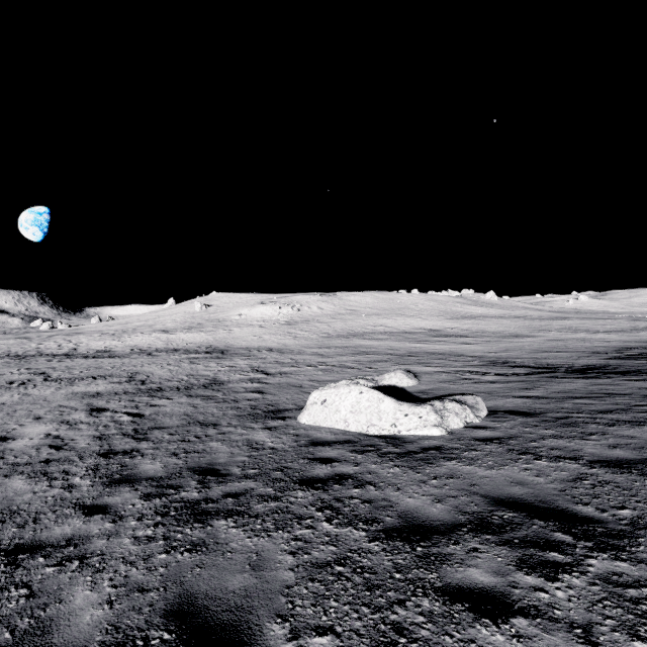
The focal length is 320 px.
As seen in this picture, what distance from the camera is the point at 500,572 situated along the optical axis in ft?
10.8

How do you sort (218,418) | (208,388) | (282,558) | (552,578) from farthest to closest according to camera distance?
(208,388), (218,418), (282,558), (552,578)

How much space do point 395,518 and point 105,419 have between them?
11.4 meters

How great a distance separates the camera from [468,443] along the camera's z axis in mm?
7121

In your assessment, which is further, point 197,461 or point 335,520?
point 197,461

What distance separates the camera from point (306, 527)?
14.5ft

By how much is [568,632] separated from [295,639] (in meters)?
2.22

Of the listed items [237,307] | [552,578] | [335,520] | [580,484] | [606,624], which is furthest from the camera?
[237,307]

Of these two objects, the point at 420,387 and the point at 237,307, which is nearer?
the point at 420,387

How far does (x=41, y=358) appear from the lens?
31266 mm

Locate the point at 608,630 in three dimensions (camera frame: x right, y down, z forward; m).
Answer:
(2.27, 2.45, 2.59)

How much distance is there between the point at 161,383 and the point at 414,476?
52.3 feet

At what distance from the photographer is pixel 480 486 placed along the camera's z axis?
511cm

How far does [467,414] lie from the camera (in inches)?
346

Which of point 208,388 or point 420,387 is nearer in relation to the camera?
point 420,387

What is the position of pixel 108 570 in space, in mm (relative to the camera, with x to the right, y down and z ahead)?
(-2545, 2928, 3832)

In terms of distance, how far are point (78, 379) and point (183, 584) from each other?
2097 centimetres

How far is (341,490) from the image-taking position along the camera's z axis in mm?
5383

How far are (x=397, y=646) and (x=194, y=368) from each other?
22.0 metres

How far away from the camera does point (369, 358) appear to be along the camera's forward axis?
2452 centimetres

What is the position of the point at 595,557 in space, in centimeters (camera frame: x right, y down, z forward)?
(285, 245, 338)

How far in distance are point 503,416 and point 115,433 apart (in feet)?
38.1

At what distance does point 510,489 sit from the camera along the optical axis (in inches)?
194
